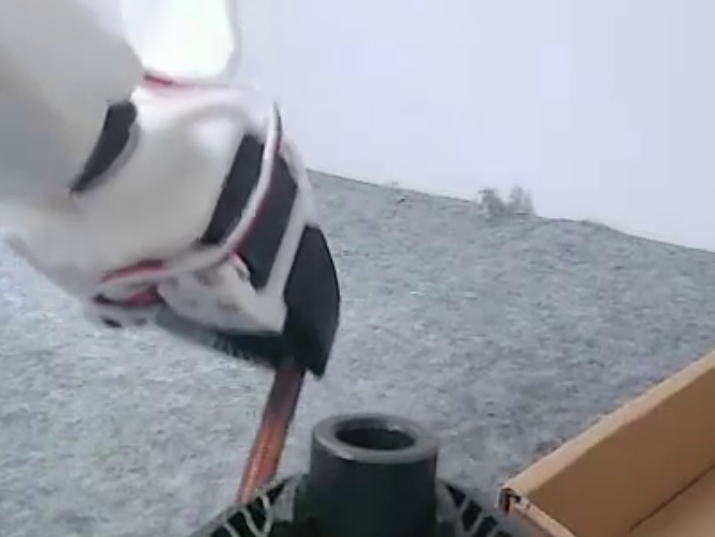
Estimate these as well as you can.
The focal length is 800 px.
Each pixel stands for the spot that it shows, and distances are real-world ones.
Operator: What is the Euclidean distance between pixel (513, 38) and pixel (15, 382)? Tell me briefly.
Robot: ~324 mm
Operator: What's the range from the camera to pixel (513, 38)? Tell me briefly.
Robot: 478 mm, roughly.
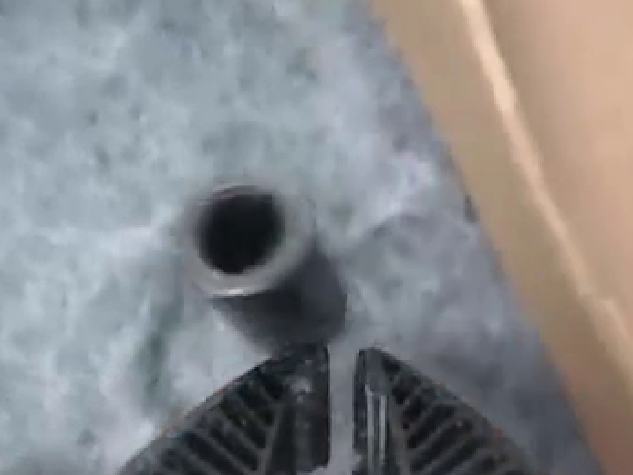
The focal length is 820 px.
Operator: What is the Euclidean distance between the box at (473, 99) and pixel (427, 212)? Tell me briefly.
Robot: ~34 mm
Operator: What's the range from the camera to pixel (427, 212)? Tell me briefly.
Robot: 139 mm, roughly.
